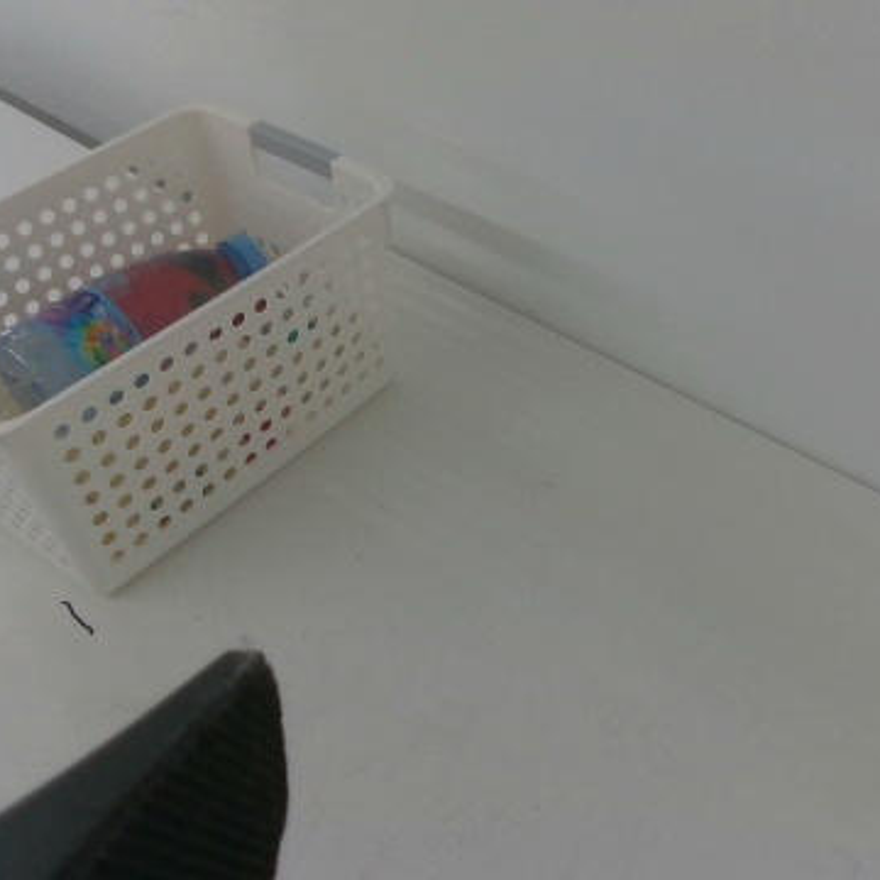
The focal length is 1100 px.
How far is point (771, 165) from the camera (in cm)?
56.3
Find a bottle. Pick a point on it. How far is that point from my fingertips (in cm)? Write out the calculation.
Where the fingertips would meet: at (622, 734), depth: about 11.9 cm
Bottle: at (96, 326), depth: about 61.1 cm
Forward = object depth - fingertip depth = 61.1 - 11.9 = 49.2 cm
Right of the fingertips: about -26.2 cm
Down from the fingertips: about -9.4 cm
Straight-line distance = sqrt(forward^2 + right^2 + down^2) = sqrt(49.2^2 + (-26.2)^2 + (-9.4)^2) = 56.5 cm
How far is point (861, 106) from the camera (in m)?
0.51
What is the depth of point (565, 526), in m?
0.65
